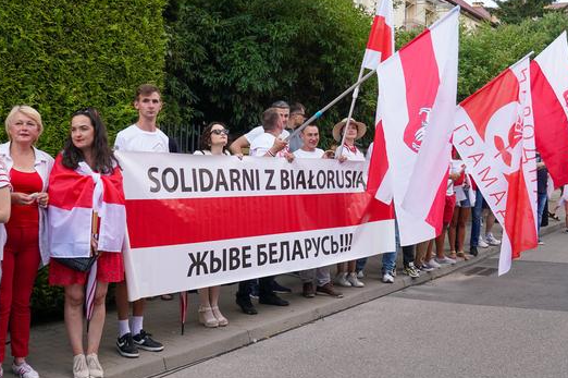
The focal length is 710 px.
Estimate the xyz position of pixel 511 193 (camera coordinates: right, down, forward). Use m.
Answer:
(2.66, 0.05, 8.42)

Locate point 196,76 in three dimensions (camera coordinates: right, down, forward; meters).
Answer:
(-1.55, -1.98, 12.53)

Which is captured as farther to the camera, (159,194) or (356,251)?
(356,251)

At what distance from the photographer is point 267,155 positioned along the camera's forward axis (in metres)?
7.67

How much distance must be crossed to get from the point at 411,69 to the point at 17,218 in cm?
436

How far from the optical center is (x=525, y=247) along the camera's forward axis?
819cm

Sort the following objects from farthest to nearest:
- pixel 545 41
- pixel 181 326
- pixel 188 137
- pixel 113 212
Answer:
pixel 545 41 → pixel 188 137 → pixel 181 326 → pixel 113 212

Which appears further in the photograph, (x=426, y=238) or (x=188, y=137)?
(x=188, y=137)

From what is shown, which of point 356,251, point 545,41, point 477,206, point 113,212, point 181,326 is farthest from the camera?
point 545,41

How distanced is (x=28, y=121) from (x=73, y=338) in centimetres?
160

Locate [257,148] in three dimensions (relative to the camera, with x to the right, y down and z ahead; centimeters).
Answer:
(-29, -44, 778)

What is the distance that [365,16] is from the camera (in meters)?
13.9

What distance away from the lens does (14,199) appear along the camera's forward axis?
4879 millimetres

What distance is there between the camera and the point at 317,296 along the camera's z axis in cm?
851

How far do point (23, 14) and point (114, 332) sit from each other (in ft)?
9.85

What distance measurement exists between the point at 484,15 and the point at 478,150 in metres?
50.9

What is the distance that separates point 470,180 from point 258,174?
546cm

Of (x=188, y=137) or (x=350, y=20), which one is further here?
(x=350, y=20)

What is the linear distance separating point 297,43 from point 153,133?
693 cm

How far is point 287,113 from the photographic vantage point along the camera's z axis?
803cm

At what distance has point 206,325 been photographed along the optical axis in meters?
6.93

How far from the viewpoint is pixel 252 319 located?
23.8ft

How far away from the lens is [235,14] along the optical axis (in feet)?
42.3
